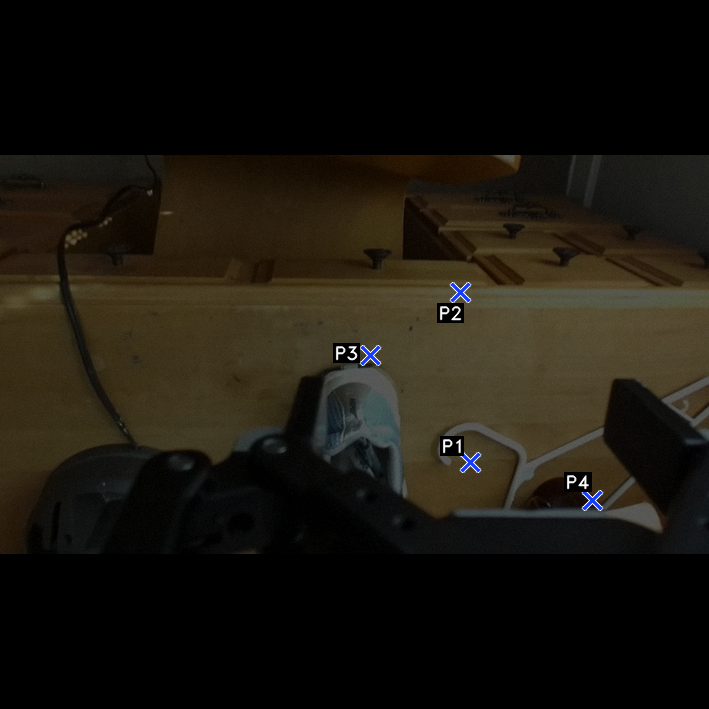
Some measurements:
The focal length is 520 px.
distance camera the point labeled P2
49 centimeters

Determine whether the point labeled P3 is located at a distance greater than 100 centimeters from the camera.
No

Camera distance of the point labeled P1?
58 centimeters

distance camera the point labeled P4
56 centimeters

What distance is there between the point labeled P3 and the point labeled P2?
10 centimeters

